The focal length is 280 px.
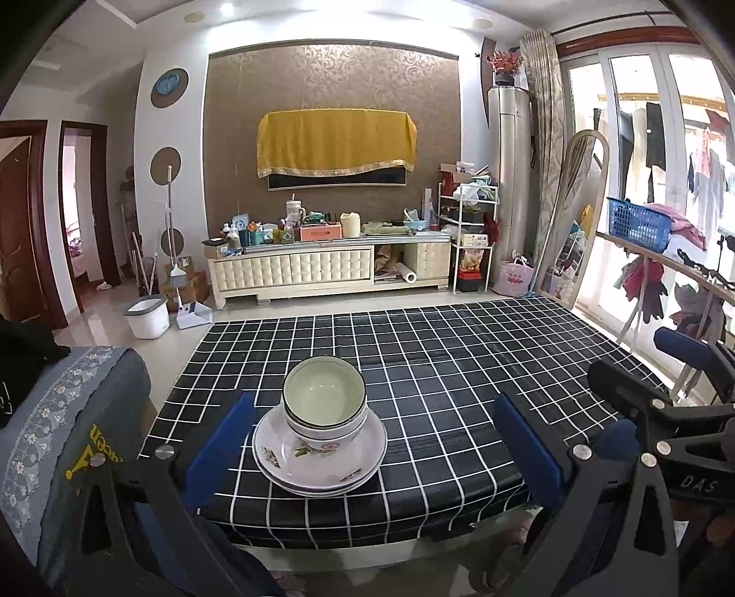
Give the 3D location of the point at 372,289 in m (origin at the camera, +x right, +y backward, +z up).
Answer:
(0.008, -1.902, 0.127)

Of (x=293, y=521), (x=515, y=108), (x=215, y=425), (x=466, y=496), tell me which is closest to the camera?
(x=215, y=425)

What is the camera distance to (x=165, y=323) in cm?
138.4

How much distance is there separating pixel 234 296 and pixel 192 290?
1.104 ft

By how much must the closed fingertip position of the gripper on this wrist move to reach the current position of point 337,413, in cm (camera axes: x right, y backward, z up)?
(-3.8, -17.5, -8.6)

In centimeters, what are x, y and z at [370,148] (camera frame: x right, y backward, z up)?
(-0.7, -173.6, 111.1)

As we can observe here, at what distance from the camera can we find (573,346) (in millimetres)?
576

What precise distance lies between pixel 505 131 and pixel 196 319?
8.102ft

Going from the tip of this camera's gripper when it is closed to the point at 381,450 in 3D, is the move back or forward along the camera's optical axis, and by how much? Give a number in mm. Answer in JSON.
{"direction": "forward", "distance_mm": 182}

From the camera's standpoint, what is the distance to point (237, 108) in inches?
57.98

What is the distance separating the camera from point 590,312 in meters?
1.583

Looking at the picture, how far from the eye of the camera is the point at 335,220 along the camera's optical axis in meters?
1.953

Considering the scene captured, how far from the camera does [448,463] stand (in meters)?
0.334

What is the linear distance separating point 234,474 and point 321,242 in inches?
60.20

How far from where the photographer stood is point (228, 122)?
150.6cm

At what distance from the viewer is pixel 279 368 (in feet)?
1.753

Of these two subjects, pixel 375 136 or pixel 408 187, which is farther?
pixel 408 187

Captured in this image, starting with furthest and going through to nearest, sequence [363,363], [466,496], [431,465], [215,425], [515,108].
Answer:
[515,108] > [363,363] > [431,465] > [466,496] > [215,425]

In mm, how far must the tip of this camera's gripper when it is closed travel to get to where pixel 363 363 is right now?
429

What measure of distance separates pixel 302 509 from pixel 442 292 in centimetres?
185.3

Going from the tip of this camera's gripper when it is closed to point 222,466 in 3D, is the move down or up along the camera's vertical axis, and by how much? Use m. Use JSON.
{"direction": "down", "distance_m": 0.024}

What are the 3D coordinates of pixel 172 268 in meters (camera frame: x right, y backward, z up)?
(-1.211, -1.391, 0.240)

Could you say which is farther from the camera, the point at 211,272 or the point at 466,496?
the point at 211,272

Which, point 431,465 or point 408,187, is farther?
point 408,187

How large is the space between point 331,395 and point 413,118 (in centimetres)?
211.5

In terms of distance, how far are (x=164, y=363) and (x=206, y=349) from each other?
90.1cm

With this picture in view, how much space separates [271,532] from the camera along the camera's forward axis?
0.241 m
